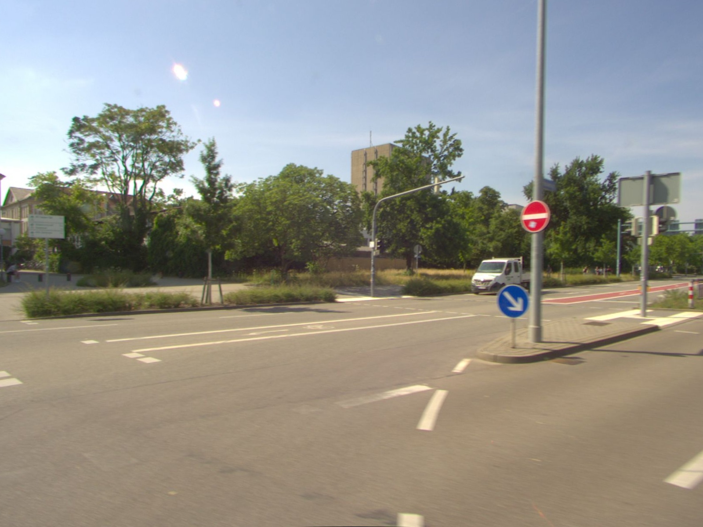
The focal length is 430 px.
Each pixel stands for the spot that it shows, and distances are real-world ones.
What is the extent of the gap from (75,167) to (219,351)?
139 feet

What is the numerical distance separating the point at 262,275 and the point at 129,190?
2201cm

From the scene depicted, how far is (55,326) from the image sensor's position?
12.0 metres

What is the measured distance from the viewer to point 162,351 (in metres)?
8.16

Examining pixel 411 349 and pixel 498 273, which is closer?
pixel 411 349

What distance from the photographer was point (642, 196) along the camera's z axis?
560 inches

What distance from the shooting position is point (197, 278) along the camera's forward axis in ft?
114

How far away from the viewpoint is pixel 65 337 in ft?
33.0

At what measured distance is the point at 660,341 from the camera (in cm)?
936

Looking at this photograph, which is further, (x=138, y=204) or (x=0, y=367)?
(x=138, y=204)

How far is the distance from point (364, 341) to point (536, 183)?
7112 cm

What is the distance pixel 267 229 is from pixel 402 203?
17.1 metres

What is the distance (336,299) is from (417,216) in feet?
60.3

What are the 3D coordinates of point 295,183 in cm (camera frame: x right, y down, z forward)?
(-372, -507, 2854)

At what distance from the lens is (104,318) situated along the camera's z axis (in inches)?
557

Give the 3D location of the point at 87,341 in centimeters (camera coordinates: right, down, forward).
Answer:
(-586, 167, 955)

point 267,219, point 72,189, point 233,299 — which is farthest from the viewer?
point 72,189

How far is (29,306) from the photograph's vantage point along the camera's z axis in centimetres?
1469

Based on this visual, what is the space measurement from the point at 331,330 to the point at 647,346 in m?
7.10

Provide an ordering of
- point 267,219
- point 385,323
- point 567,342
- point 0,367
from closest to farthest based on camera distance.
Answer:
point 0,367 < point 567,342 < point 385,323 < point 267,219

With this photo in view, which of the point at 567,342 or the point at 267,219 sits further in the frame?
the point at 267,219

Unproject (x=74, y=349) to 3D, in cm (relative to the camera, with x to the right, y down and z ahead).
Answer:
(-548, 164, 854)

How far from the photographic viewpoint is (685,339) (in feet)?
32.1
